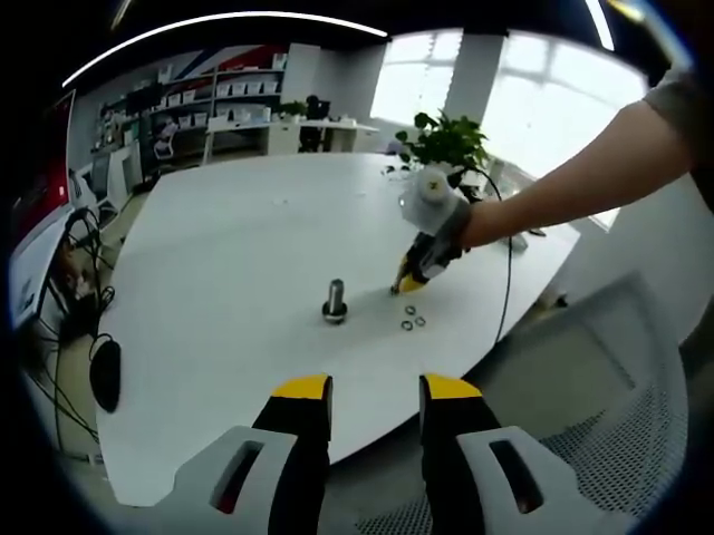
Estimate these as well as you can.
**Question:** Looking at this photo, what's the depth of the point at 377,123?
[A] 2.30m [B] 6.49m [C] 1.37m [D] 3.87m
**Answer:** [D]

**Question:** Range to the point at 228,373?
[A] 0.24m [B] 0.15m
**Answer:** [A]

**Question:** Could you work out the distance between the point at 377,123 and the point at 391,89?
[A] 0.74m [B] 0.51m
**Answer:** [A]

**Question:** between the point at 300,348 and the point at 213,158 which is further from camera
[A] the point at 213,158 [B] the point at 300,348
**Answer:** [A]

